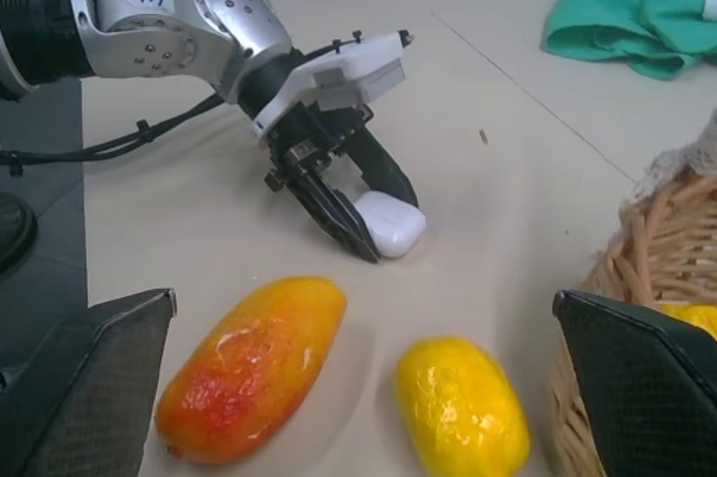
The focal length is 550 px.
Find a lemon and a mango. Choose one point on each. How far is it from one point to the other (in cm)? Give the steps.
Lemon: pixel (458, 405), depth ~ 22.1 cm
Mango: pixel (250, 374), depth ~ 22.9 cm
Gap in the image plane ~ 8.6 cm
Depth gap = 22.9 - 22.1 = 0.8 cm
Straight-line distance = sqrt(gap in the image plane**2 + depth gap**2) = sqrt(8.6**2 + 0.8**2) = 8.6 cm
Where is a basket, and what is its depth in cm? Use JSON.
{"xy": [703, 244], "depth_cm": 26.1}
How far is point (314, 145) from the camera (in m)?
0.321
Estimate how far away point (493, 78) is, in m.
0.508
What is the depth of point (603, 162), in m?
0.414
